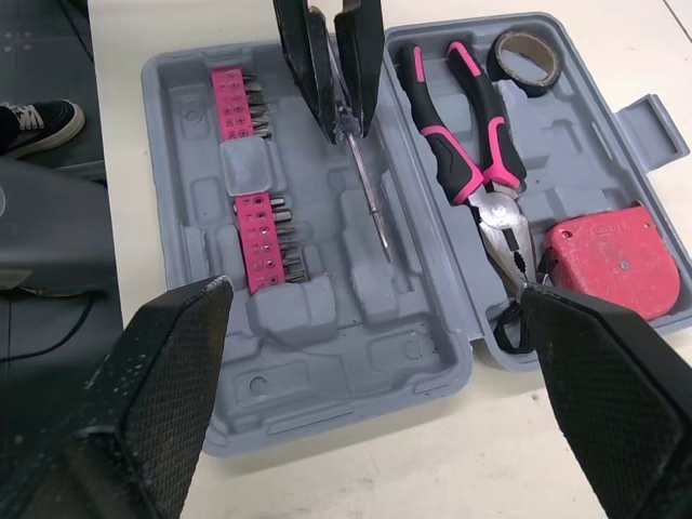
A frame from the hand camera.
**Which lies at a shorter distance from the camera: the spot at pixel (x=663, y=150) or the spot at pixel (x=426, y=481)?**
the spot at pixel (x=426, y=481)

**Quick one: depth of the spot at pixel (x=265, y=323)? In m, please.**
0.179 metres

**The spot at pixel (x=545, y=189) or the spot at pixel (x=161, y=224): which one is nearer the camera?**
the spot at pixel (x=161, y=224)

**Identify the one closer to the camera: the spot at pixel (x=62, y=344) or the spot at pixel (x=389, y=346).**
the spot at pixel (x=389, y=346)

